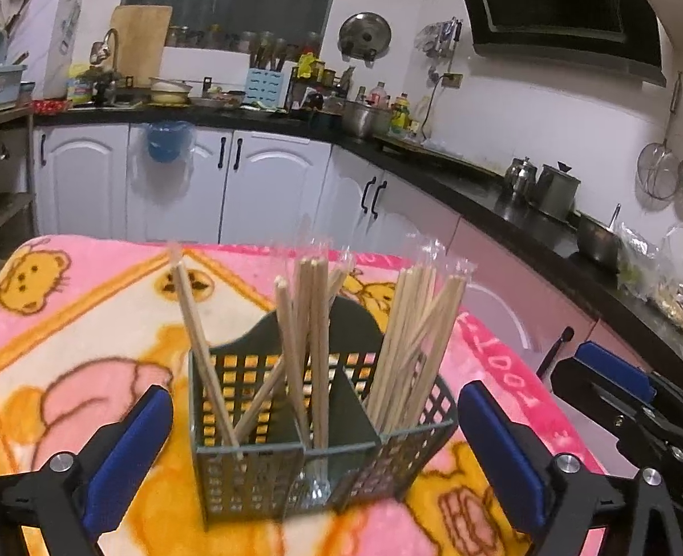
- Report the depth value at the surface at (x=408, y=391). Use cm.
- Roughly 26.7 cm from the viewpoint.
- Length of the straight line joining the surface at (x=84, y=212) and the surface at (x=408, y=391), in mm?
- approx 1449 mm
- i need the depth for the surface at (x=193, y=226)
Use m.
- I'd estimate 1.370 m.
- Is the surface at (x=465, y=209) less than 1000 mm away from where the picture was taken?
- yes
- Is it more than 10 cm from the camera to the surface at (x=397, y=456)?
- yes
